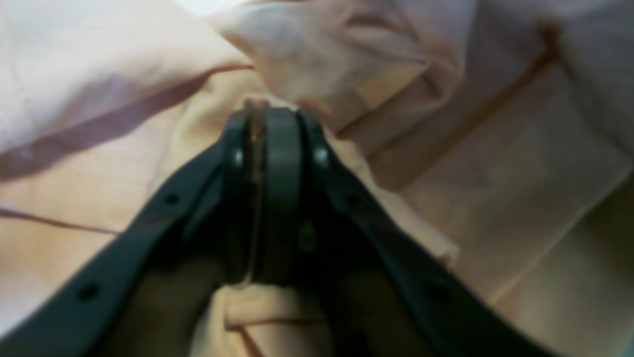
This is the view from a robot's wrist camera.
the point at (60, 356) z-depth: 4.8 cm
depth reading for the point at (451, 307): 6.2 cm
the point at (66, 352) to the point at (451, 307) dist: 5.3 cm
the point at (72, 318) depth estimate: 5.4 cm
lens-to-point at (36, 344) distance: 5.0 cm
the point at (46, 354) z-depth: 4.8 cm
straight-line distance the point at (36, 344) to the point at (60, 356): 0.5 cm
